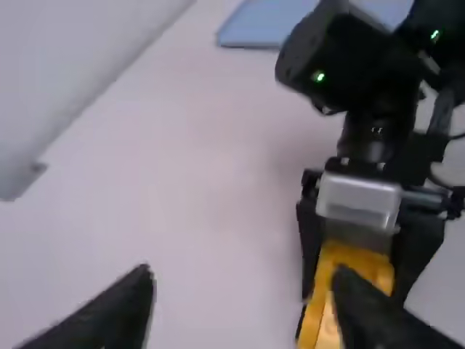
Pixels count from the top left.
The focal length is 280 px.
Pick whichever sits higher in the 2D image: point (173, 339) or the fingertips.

The fingertips.

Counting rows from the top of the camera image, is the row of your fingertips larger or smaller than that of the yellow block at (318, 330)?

Smaller.

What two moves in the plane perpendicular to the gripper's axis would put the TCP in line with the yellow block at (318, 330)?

5.3 centimetres to the right, 10.4 centimetres down.

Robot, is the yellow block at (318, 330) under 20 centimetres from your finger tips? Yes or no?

Yes.

